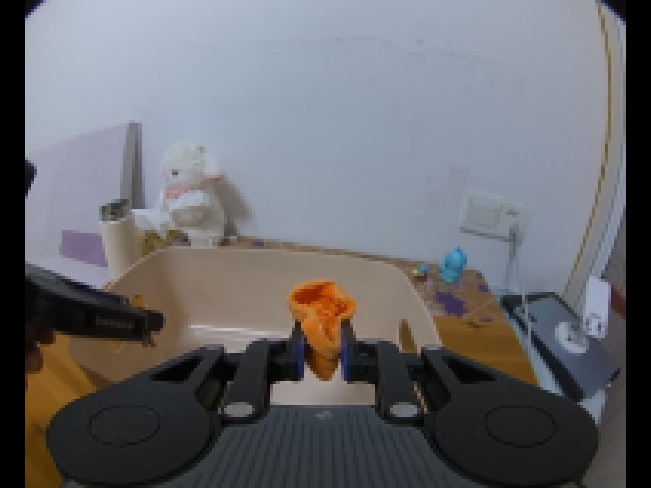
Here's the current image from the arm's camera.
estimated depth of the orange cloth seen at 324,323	133 mm
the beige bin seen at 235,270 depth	321 mm
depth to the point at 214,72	467 mm
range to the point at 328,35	413 mm
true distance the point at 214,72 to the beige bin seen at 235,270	465 mm
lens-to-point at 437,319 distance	420 mm
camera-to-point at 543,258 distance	552 mm
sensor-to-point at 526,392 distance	54 mm
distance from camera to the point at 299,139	523 mm
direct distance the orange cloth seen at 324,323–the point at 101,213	409 mm
